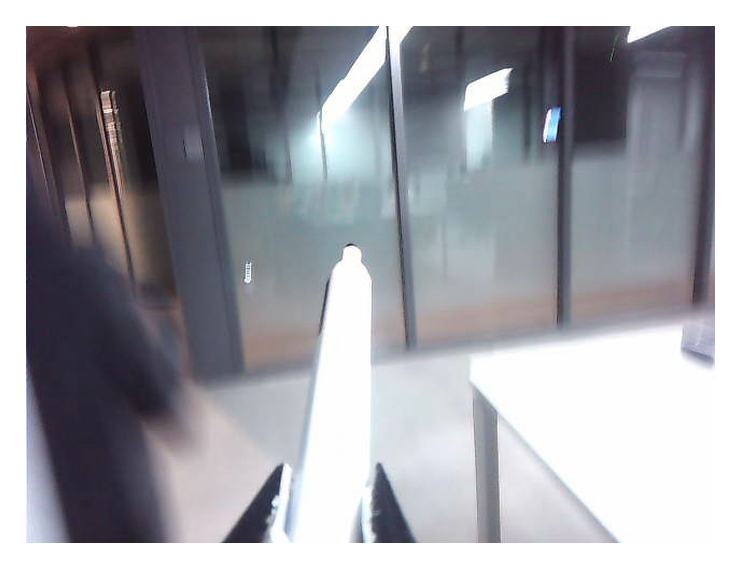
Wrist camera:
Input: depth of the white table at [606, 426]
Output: 78cm
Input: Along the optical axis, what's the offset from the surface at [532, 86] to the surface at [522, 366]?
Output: -206cm
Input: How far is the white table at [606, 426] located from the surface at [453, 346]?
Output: 255cm
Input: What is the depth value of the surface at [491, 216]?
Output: 321cm
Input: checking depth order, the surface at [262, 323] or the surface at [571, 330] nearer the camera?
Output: The surface at [262, 323]
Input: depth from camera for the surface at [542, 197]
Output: 326cm
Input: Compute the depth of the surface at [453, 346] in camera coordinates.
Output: 331cm
